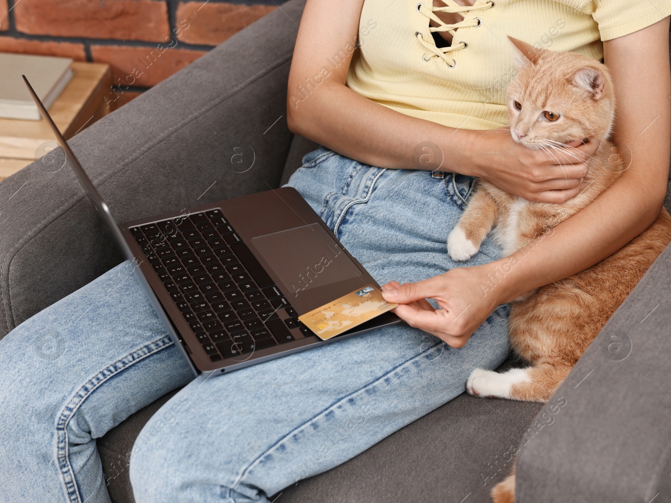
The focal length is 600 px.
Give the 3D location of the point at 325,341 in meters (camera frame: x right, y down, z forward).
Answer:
(-0.01, 0.11, 0.70)

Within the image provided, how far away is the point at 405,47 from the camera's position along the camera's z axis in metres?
0.87

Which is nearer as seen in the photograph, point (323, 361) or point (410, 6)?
point (323, 361)

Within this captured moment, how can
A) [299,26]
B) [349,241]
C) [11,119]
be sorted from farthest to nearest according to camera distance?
[11,119] → [299,26] → [349,241]

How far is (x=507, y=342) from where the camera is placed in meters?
0.83

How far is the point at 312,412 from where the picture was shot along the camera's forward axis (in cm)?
65

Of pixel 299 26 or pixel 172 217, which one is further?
pixel 299 26

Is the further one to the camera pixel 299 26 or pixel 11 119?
pixel 11 119

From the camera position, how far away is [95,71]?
157 cm

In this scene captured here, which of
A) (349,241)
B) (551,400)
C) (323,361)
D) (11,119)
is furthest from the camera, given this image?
(11,119)

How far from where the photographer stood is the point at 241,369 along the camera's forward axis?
68 centimetres

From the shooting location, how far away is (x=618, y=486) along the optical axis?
50 cm

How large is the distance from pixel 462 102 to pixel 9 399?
2.35ft

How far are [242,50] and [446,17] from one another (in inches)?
17.4

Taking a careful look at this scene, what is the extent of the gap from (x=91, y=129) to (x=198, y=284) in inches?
15.6

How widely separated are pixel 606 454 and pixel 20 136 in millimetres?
1298

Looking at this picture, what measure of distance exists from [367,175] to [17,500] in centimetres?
62

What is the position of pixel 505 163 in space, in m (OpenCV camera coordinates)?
(0.23, -0.12, 0.82)

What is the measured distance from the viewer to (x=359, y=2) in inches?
36.9

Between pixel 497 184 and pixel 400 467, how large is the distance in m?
0.42

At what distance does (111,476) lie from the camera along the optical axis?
2.47ft

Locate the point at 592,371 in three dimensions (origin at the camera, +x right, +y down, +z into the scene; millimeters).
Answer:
(253, 118, 587)

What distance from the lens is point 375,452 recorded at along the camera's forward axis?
0.70 metres
